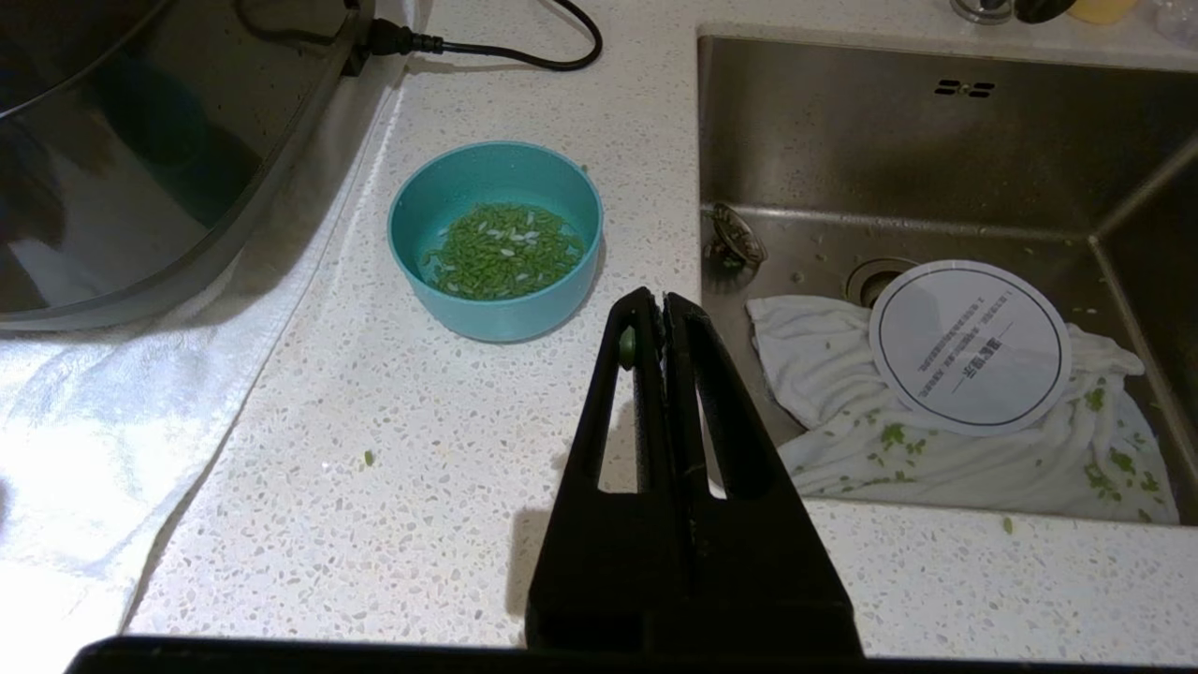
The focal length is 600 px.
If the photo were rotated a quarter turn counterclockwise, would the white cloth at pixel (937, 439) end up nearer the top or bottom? top
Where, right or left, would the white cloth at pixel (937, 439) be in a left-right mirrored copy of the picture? left
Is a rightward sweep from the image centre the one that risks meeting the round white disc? yes
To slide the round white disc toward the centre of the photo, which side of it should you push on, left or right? right
